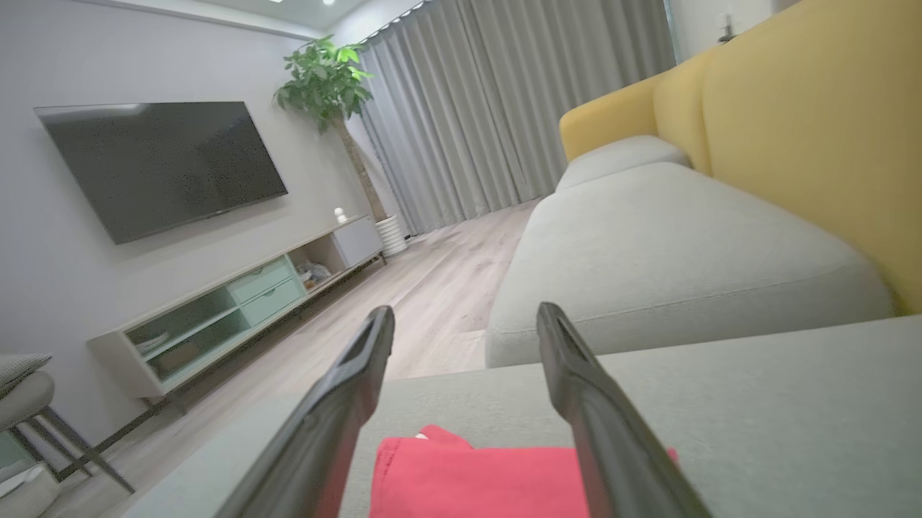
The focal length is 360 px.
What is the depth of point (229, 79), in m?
2.54
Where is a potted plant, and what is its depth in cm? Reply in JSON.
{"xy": [325, 73], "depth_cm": 279.0}
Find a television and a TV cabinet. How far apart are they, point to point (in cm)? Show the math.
Television: at (166, 166), depth: about 198.8 cm
TV cabinet: at (238, 301), depth: about 200.9 cm
Difference in the image plane: about 88.9 cm
Depth difference = 200.9 - 198.8 = 2.1 cm
Distance = sqrt(difference in the image plane^2 + depth difference^2) = sqrt(88.9^2 + 2.1^2) = 88.9 cm
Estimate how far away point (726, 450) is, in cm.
22.5
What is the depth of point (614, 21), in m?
2.78
